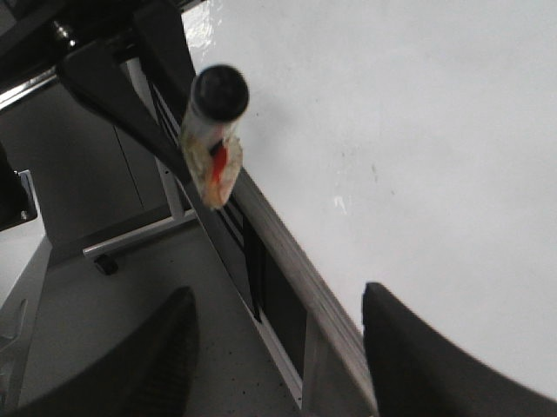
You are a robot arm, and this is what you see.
Would moving the gripper 8 centimetres in its pointing direction leave it still before the whiteboard seen at <418, 130>?
yep
How much up-down offset separates the whiteboard seen at <418, 130> from the TCP's approach line in the tool frame (cm)?
Should be 2.0 centimetres up.
hmm, the whiteboard seen at <418, 130>... left of my hand or right?
It's right for the whiteboard seen at <418, 130>.
